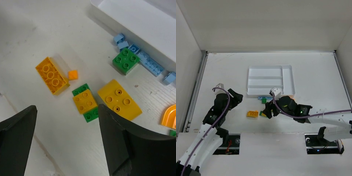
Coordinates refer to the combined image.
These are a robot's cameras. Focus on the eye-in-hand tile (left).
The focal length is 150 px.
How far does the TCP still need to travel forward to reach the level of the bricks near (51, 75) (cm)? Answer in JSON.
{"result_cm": 10.2}
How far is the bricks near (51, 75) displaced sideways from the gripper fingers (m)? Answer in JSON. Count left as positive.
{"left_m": 0.031}
